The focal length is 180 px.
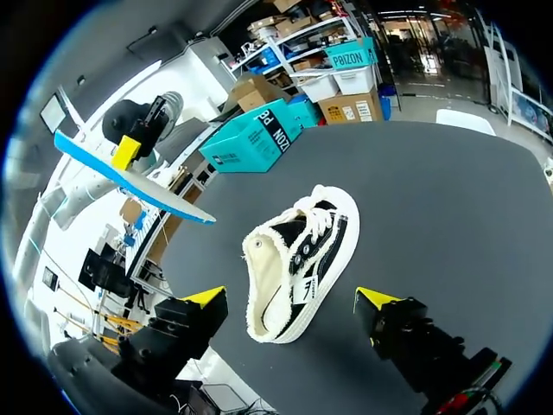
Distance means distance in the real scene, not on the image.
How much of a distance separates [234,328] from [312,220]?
23.5cm

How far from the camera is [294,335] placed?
0.209m

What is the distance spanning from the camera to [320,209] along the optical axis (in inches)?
9.47

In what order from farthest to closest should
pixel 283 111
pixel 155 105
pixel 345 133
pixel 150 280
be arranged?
pixel 150 280, pixel 283 111, pixel 345 133, pixel 155 105

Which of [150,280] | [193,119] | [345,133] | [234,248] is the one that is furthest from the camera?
[193,119]

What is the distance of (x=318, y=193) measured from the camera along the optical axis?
25.0 cm

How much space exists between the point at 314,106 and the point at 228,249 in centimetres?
170.9

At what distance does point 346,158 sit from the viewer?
0.399 meters

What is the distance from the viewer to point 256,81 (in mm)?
1672

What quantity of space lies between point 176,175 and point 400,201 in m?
1.566

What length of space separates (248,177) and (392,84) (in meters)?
2.363

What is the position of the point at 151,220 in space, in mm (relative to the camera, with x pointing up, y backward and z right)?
(1, -1148, -1087)

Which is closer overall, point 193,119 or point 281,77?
point 281,77

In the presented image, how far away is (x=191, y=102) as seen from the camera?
2.382 metres

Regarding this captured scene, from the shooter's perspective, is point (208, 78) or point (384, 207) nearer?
point (384, 207)

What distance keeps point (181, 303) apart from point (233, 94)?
7.851ft

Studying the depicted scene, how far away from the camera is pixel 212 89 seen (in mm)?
2543

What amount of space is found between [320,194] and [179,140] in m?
3.028

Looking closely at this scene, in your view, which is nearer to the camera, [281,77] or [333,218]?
[333,218]

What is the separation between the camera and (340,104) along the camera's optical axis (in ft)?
4.310

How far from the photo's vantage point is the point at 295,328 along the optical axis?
0.676 feet

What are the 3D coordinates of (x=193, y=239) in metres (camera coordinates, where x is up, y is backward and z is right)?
(-0.063, -0.522, -0.300)

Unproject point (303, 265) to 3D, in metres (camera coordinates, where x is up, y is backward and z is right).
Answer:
(-0.053, -0.204, 0.018)
